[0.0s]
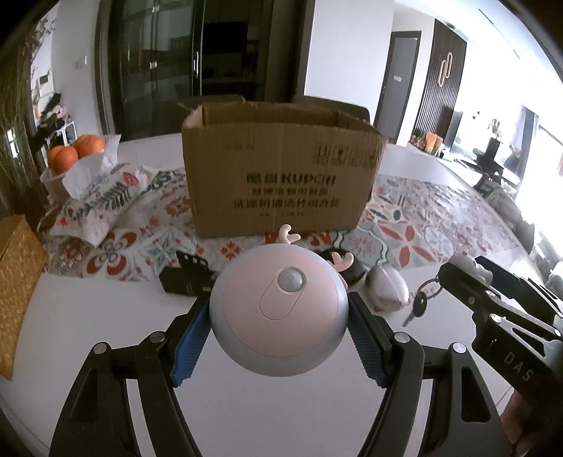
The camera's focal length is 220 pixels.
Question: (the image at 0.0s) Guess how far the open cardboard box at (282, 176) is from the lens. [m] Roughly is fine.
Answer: 0.23

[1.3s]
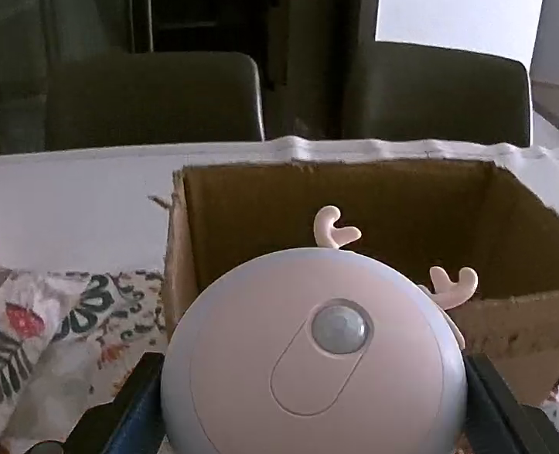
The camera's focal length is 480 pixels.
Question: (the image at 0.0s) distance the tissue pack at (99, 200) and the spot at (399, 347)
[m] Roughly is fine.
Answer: 0.38

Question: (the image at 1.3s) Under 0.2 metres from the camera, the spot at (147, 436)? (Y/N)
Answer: Y

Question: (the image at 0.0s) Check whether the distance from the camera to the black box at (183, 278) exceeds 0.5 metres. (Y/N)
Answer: N

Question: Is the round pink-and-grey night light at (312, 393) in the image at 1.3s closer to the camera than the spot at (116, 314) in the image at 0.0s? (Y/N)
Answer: Y

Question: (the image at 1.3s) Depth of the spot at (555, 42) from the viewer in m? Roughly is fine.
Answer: 3.10

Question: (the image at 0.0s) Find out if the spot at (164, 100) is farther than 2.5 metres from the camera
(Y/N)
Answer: N

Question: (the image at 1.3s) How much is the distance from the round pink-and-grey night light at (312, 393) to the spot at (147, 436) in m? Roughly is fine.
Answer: 0.04

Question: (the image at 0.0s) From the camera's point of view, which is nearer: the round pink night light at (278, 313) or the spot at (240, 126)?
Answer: round pink night light at (278, 313)

